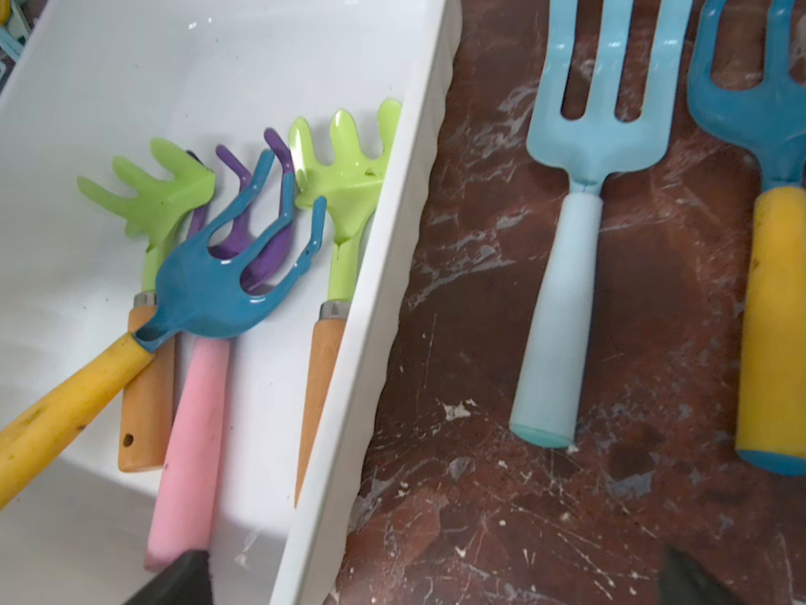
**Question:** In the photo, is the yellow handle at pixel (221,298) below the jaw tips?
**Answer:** No

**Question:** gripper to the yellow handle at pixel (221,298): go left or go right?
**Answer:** Left

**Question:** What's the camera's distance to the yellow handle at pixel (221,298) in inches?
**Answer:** 9.1 inches

